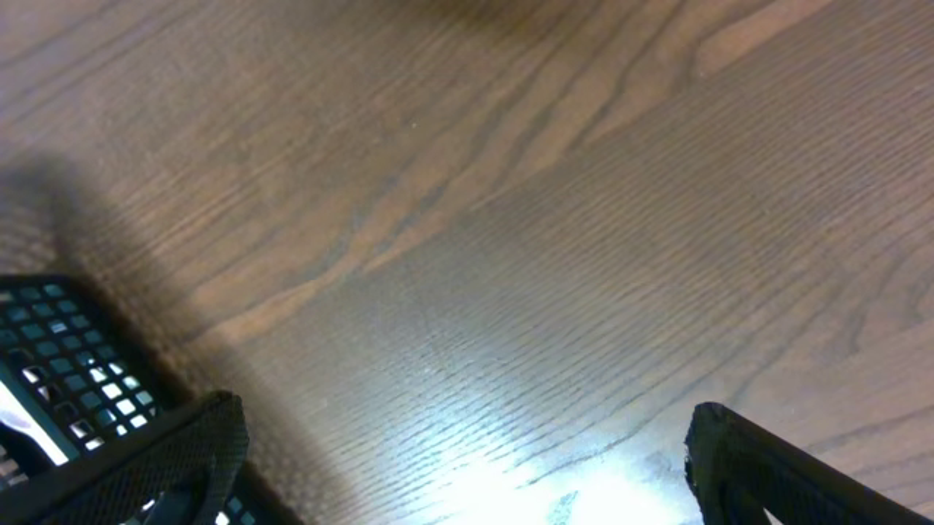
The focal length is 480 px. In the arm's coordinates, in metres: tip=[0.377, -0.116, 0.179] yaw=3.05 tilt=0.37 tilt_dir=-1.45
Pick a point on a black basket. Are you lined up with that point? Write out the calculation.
Black basket: at (59, 358)
Where the gripper would land: (490, 298)
Offset right in the image ≈ -0.235 m
Offset up in the image ≈ -0.031 m
Image right, in the arm's axes = (cos(yaw), sin(yaw)) = (cos(3.05), sin(3.05)) = (-0.996, 0.091)
Image up, in the arm's axes = (-sin(yaw), cos(yaw)) = (-0.091, -0.996)
Move = offset right * image right + offset up * image up = -0.235 * (-0.996, 0.091) + (-0.031) * (-0.091, -0.996) = (0.237, 0.009) m
Target = tip + move = (0.377, -0.116) + (0.237, 0.009) = (0.614, -0.107) m
Length of the move = sqrt(0.237^2 + 0.009^2) = 0.237 m
Lined up (within 0.02 m)? 0.237 >= 0.02, so no
